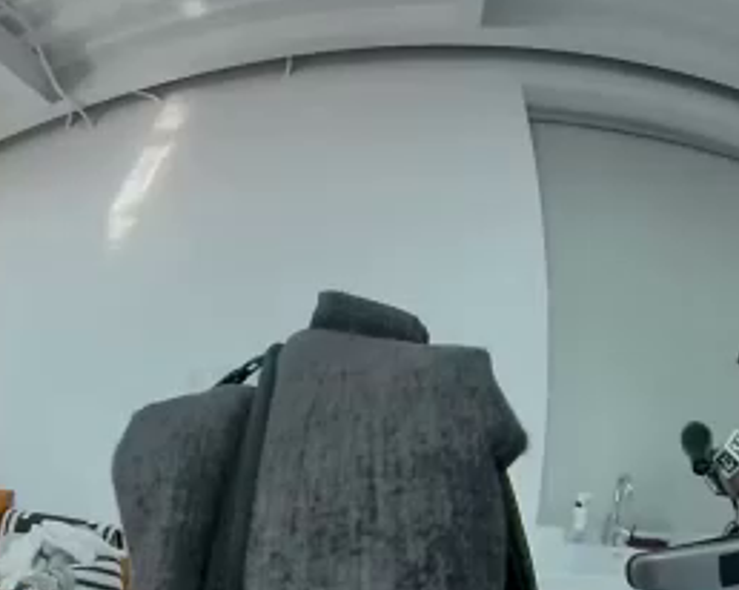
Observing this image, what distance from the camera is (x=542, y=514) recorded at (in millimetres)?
1461

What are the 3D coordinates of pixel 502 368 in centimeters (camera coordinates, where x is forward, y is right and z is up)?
(160.1, 48.3, -24.2)

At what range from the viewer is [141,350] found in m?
1.65

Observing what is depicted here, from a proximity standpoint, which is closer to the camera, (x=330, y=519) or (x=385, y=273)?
(x=330, y=519)

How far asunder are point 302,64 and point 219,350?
53.74 inches

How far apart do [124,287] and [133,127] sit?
848mm

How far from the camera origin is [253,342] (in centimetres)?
164.0

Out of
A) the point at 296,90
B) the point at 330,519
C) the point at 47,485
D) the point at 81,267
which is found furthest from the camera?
the point at 296,90

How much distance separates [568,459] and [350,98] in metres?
1.67

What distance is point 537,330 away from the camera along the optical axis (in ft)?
5.39

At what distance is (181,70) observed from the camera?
1919mm

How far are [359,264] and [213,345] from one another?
2.107 feet

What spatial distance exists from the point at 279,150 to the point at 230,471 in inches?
77.47

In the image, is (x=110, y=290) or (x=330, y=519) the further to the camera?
(x=110, y=290)

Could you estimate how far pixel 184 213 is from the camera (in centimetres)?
182.7

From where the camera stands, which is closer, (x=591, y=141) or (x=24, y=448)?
(x=24, y=448)

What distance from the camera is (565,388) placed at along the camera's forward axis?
1629 millimetres

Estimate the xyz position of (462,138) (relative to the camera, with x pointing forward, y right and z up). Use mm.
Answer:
(1882, 380, 631)

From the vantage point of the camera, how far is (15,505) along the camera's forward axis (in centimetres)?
142.4

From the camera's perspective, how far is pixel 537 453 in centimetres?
150.8

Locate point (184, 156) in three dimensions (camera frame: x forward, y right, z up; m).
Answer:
(1.919, -0.782, 0.668)

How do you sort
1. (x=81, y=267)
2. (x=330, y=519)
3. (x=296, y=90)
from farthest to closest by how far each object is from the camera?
(x=296, y=90) > (x=81, y=267) > (x=330, y=519)

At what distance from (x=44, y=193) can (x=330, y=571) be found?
8.375 ft
